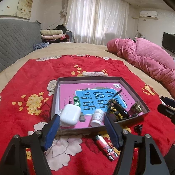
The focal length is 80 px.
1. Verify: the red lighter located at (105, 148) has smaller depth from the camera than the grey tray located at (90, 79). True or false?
true
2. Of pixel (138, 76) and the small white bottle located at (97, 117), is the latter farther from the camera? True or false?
false
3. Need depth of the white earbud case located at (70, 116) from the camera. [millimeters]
174 millimeters
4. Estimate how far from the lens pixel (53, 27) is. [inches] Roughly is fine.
75 inches
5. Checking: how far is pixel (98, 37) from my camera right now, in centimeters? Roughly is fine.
246 centimeters
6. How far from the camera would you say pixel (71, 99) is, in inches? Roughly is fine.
11 inches
